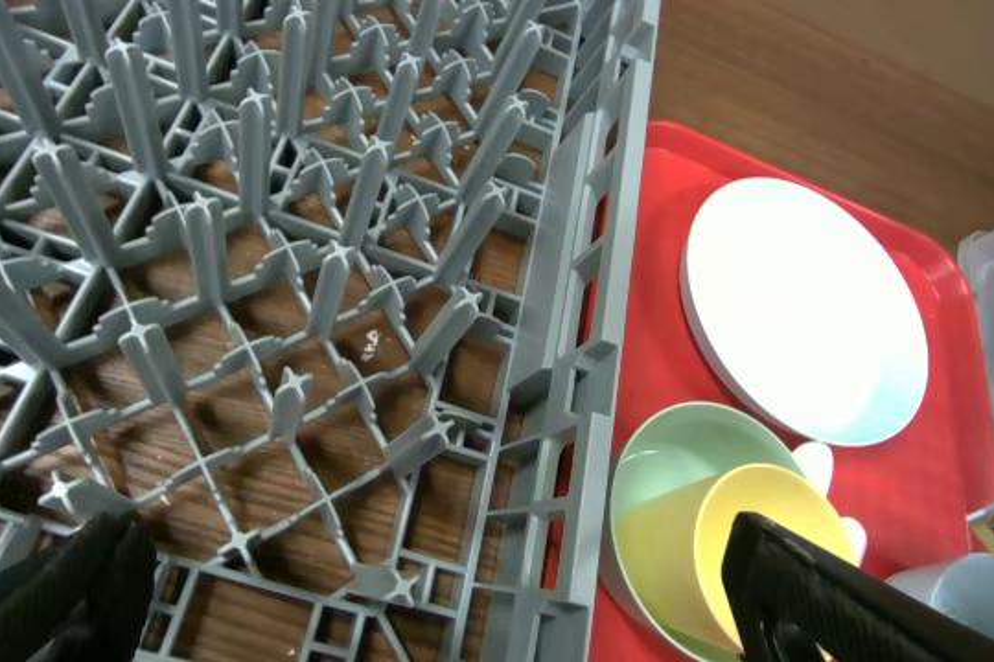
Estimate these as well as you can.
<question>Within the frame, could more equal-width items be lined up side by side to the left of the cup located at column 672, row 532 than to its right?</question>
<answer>Yes.</answer>
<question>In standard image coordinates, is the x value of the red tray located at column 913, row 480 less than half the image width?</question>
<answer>No.</answer>
